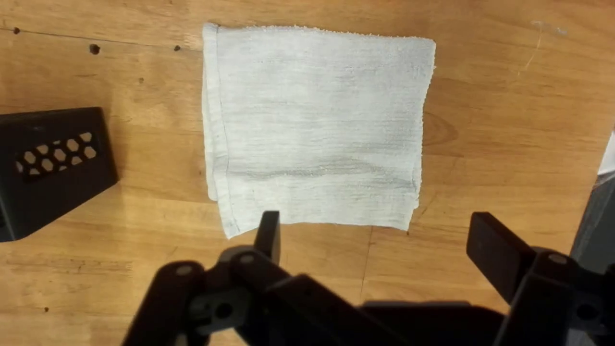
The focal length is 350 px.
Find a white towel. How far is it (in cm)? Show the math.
Pixel: (314, 92)
Opposite edges: (204, 130), (422, 136)
Apparent size = √((422 - 204)² + (136 - 130)²) = 218 px
Real size ≈ 22.1 cm
Distance = focal length · real size / apparent size = 350 · 22.1 / 218 = 35.5 cm
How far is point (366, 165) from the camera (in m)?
0.369
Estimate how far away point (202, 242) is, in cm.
39.2
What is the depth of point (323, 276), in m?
0.408
